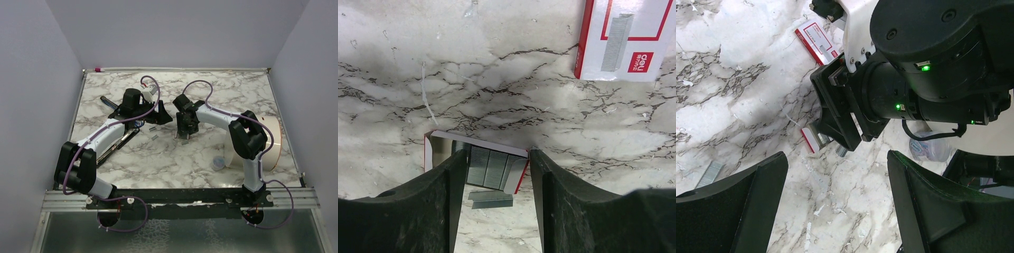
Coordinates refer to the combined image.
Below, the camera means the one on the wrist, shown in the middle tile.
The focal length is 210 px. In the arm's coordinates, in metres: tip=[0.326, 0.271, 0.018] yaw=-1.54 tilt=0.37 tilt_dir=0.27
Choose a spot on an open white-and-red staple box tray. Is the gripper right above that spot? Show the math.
Open white-and-red staple box tray: pixel (488, 166)
Going straight down, the gripper lands at: (498, 152)
Error right in the image ≈ -0.006 m
Error up in the image ≈ -0.007 m
Image right, in the arm's axes = (cos(yaw), sin(yaw)) = (cos(-1.54), sin(-1.54)) = (0.031, -1.000)
Image up, in the arm's axes = (-sin(yaw), cos(yaw)) = (1.000, 0.031)
Move = error right × image right + error up × image up = -0.006 × (0.031, -1.000) + (-0.007) × (1.000, 0.031) = (-0.007, 0.006) m
Target = tip + move = (0.326, 0.271) + (-0.007, 0.006) = (0.319, 0.277) m
Distance to move = √((-0.007)² + 0.006²) = 0.009 m
Lined up (within 0.02 m)? 0.009 < 0.02, so yes
